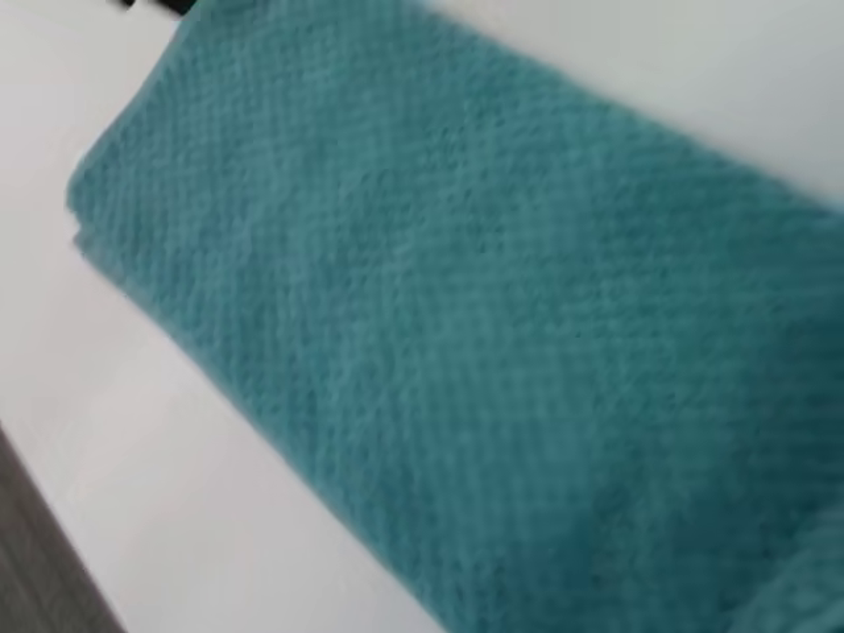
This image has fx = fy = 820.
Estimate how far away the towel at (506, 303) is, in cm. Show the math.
Physical size ≈ 17.3 cm
Endpoints: (379, 558), (607, 103)
Apparent size = √((607 - 379)² + (558 - 103)²) = 509 px
Depth = focal length × physical size / apparent size = 820 × 17.3 / 509 = 27.9 cm
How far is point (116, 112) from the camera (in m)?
0.373
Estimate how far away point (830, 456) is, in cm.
22.8
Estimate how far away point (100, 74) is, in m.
0.381
